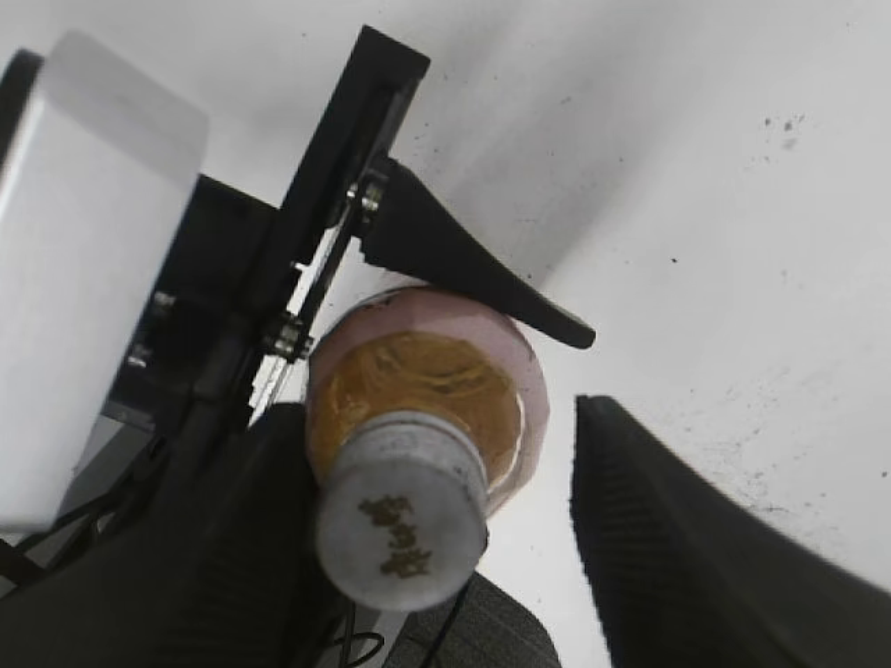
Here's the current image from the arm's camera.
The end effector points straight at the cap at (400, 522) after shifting 0.7 cm left and 0.6 cm down.
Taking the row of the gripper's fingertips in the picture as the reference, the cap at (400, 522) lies below it.
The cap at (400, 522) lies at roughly 11.3 cm from the camera.
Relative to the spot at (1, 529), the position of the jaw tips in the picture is higher.
